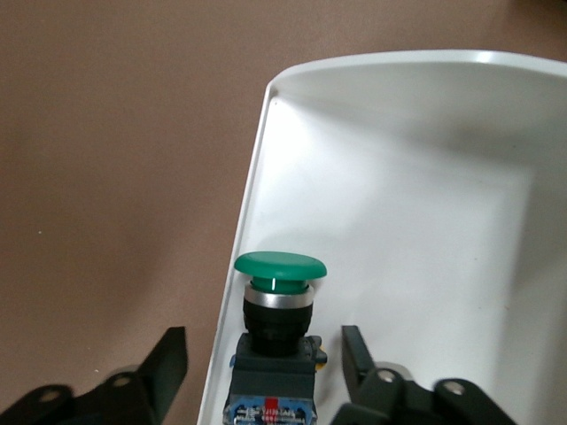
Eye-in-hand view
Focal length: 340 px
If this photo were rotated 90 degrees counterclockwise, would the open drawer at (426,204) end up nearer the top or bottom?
top
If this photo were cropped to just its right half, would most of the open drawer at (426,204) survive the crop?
yes
